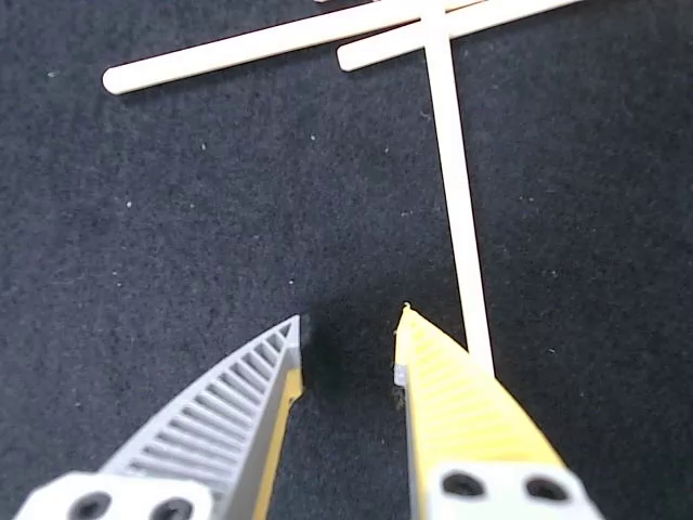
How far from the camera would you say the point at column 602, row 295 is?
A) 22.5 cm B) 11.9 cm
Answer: B
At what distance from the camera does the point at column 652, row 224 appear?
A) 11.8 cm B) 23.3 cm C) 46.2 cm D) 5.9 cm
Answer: A
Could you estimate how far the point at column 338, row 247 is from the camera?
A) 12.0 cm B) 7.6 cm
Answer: A
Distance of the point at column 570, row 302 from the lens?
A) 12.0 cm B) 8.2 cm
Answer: A
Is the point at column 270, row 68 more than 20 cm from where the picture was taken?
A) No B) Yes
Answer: A
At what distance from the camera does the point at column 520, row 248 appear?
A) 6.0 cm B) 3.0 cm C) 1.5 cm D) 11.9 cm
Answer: D
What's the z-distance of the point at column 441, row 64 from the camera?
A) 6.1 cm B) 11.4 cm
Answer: B
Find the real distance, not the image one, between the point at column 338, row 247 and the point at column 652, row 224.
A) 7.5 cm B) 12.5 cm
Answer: A
